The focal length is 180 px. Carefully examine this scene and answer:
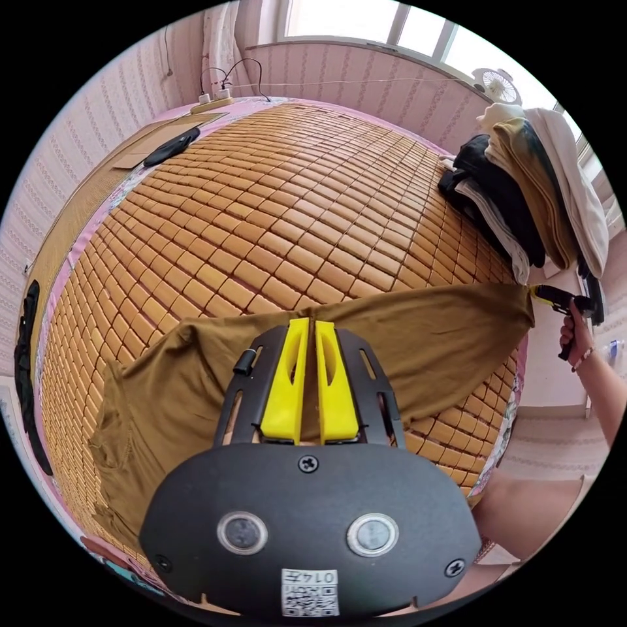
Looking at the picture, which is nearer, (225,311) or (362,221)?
(225,311)

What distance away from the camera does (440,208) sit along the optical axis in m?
0.28

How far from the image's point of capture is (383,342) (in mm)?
196

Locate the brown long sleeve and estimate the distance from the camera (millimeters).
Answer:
[424, 346], 200 millimeters

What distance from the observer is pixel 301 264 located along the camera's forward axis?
21.1cm

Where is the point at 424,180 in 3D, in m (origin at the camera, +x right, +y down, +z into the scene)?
(0.247, -0.317, 0.301)

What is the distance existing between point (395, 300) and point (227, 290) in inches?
7.70

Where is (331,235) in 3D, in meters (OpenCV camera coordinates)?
(0.021, -0.111, 0.227)

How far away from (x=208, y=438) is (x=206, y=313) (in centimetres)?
13.7

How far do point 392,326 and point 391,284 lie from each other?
0.178ft

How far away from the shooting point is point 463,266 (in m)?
0.24

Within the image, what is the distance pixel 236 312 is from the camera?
18.9cm

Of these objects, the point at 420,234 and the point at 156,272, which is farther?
the point at 420,234

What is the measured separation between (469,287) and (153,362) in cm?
44.8

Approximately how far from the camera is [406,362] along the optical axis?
192mm

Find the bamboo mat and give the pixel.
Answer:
(274, 215)

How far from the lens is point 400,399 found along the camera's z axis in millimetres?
181

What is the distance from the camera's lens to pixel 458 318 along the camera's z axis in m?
0.22
